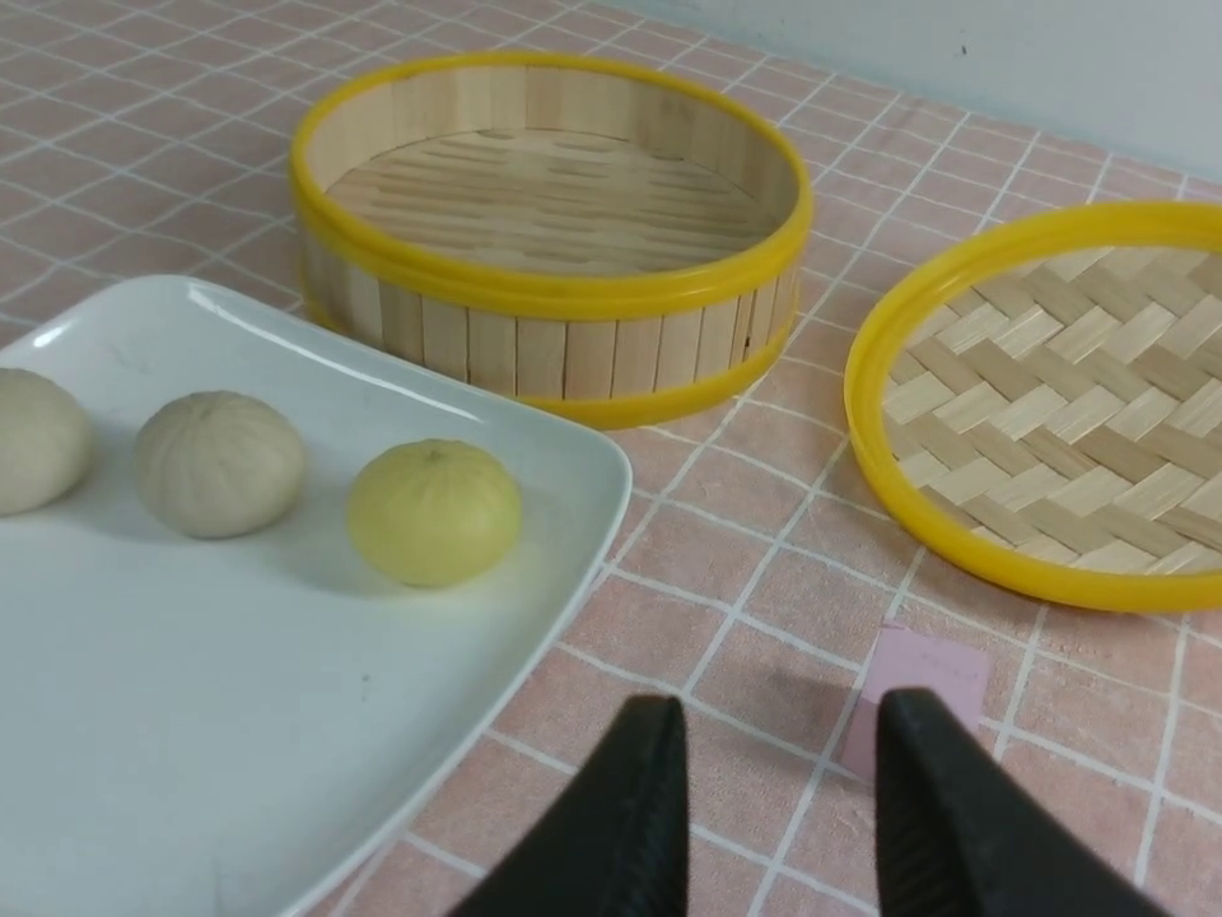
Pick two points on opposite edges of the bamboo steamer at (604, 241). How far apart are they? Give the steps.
True size ≈ 22.3 cm
Opposite edges: (296, 138), (797, 306)
Size in the image = √((797 − 296)² + (306 − 138)²) = 528 px
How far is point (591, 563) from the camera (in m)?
0.380
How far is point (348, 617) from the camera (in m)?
0.372
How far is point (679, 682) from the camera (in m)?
0.373
